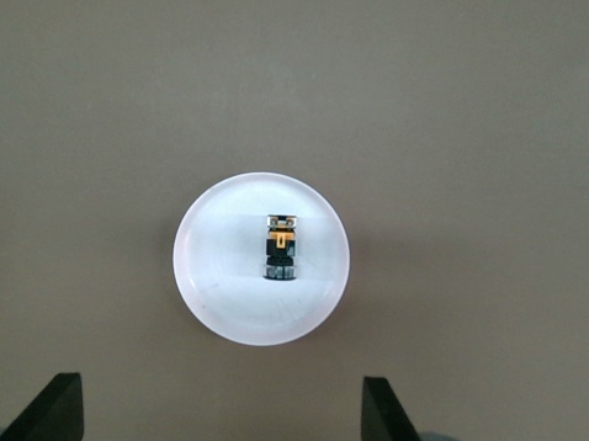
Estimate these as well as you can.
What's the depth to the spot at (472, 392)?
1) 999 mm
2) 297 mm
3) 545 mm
3) 545 mm

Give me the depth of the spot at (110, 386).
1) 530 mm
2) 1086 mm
1) 530 mm

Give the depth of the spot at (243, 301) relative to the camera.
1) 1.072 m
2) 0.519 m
2) 0.519 m

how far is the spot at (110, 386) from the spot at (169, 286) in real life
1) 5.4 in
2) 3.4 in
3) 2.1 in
1) 5.4 in

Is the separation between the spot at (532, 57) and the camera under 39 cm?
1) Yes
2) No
2) No

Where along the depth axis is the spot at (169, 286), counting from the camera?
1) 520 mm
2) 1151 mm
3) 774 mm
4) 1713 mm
1) 520 mm

